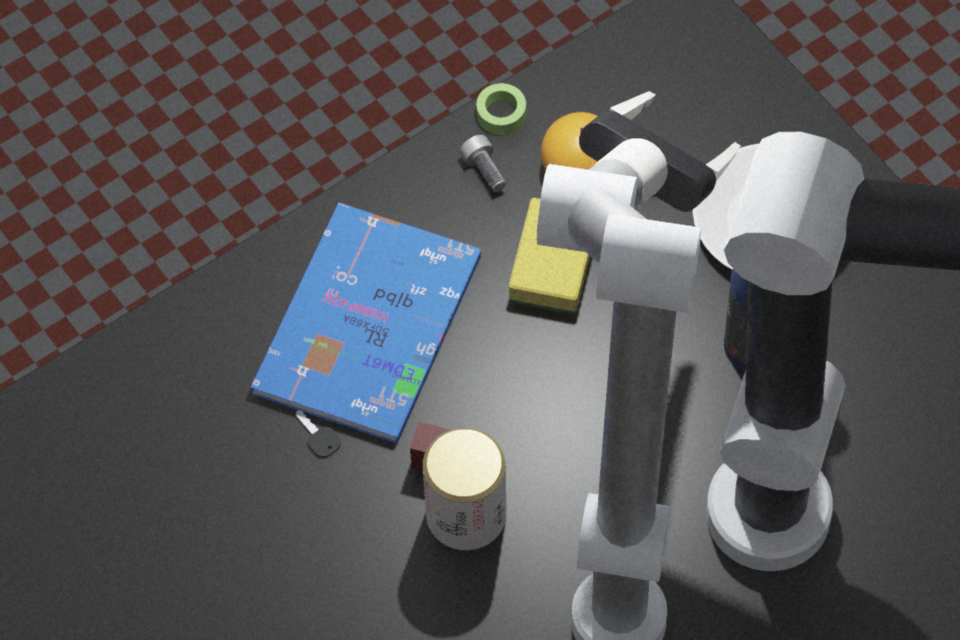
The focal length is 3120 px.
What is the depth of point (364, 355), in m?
2.949
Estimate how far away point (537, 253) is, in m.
2.979
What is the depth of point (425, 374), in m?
2.940
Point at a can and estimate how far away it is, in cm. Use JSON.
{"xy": [465, 488], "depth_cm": 277.3}
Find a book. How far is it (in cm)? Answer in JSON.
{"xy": [367, 322], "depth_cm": 296.6}
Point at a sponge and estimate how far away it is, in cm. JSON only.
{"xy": [546, 272], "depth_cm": 296.9}
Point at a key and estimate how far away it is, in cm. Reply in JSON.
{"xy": [320, 437], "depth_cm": 292.0}
